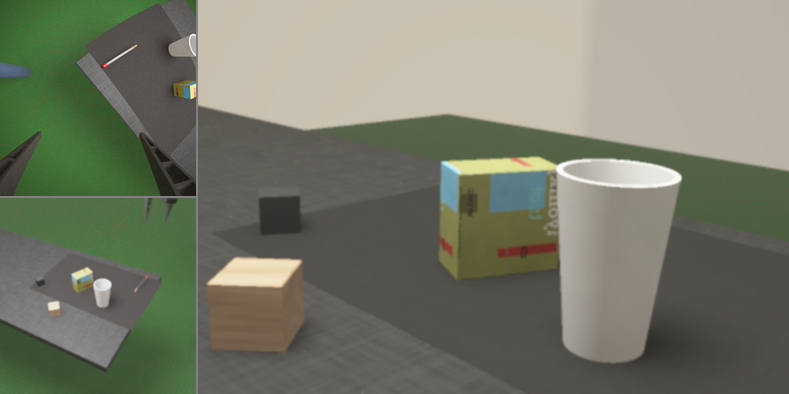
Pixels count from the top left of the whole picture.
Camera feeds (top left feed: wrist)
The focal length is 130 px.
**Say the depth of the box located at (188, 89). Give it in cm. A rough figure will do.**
33

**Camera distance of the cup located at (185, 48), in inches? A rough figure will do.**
12

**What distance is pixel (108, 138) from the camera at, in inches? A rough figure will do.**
49

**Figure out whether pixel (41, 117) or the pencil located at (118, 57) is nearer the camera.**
pencil located at (118, 57)

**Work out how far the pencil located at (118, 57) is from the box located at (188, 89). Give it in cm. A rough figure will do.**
24

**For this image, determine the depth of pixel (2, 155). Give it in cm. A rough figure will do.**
104

